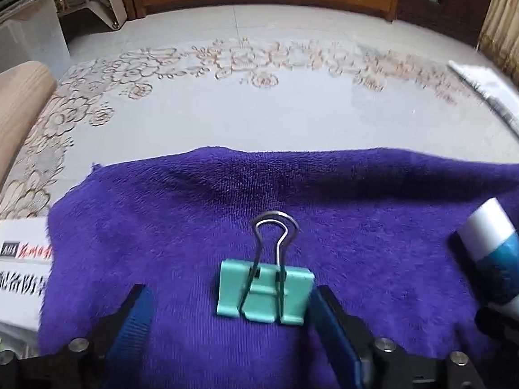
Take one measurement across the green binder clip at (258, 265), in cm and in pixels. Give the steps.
Physical span ≈ 3.8 cm
Opposite edges: (222, 262), (309, 270)
Span in the image = √((309 - 222)² + (270 - 262)²) = 87 px
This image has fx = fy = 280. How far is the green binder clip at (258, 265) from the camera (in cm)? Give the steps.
Distance from the camera = focal length × physical span / span in the image = 280 × 3.8 / 87 = 12.2 cm
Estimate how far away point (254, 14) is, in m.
1.302
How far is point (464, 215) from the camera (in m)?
0.146
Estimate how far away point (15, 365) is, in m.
0.057
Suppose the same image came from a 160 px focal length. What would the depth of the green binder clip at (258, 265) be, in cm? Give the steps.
Distance from the camera = focal length × physical span / span in the image = 160 × 3.8 / 87 = 7.0 cm
